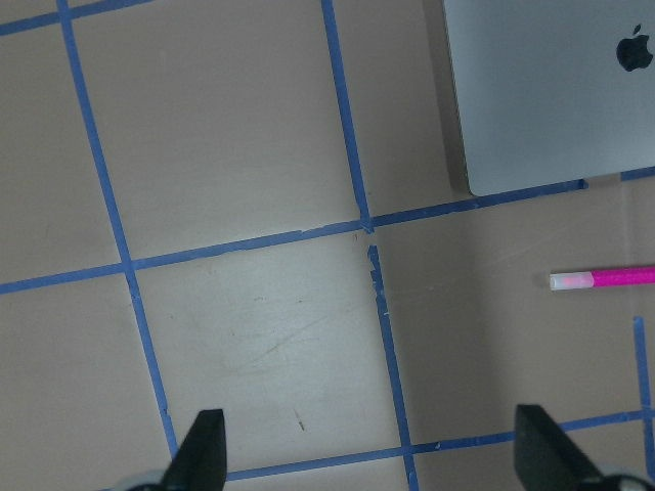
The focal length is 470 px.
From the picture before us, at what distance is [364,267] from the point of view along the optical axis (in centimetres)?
46.2

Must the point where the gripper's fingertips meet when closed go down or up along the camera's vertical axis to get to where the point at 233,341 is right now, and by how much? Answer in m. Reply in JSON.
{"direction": "down", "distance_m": 0.037}

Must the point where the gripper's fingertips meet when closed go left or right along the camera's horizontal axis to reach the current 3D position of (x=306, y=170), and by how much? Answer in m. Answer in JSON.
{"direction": "left", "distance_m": 0.035}

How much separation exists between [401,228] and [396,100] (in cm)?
11.9

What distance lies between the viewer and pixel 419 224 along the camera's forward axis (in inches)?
17.85

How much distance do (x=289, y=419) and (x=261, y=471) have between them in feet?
0.218

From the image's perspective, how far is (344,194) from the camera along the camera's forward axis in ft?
1.484

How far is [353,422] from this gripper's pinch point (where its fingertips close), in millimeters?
351

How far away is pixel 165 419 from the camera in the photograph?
49.8 cm

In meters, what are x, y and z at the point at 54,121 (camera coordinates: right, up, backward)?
(-0.264, 0.121, -0.454)

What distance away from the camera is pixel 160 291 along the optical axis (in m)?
0.475

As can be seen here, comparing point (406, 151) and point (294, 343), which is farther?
point (294, 343)

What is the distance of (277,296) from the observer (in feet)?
1.545

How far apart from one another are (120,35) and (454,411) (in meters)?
0.487

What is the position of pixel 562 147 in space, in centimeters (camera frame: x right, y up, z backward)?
(20.9, 9.0, -42.7)

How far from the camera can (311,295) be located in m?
0.469

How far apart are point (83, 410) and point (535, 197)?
19.93 inches

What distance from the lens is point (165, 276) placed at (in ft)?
1.552

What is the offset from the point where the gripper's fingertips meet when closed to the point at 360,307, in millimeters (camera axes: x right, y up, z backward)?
(18, -2, -309)

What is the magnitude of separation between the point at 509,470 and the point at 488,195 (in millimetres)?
283

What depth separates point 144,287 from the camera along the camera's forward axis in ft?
1.561

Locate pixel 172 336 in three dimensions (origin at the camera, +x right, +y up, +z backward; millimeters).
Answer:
(-160, -90, -483)

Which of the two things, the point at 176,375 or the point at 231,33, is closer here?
the point at 231,33

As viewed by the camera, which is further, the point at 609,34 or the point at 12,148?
the point at 12,148

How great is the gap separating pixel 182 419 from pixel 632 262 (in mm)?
474
